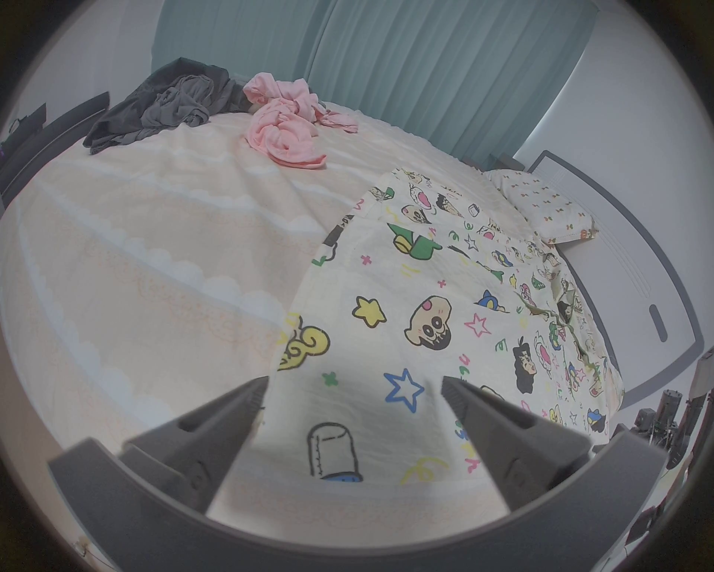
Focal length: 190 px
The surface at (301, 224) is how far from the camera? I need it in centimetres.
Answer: 15.2 cm
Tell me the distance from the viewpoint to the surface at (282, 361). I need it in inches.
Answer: 3.6 in
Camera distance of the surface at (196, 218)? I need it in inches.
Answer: 4.9 in
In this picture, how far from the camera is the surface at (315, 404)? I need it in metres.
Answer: 0.084 m
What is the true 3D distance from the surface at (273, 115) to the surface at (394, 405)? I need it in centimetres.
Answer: 39.0 cm
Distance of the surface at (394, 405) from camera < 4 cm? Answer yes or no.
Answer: no
